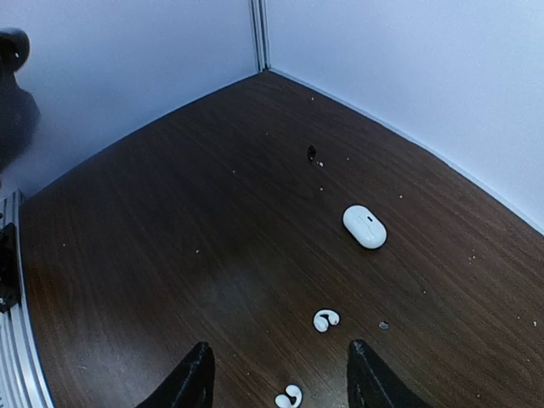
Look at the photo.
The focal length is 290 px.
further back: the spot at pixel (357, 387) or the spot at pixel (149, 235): spot at pixel (149, 235)
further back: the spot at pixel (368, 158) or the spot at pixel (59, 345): spot at pixel (368, 158)
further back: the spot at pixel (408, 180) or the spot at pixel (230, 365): spot at pixel (408, 180)
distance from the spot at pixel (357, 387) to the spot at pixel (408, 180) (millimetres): 408
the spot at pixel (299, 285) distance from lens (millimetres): 332
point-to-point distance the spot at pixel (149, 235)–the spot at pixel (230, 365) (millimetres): 219
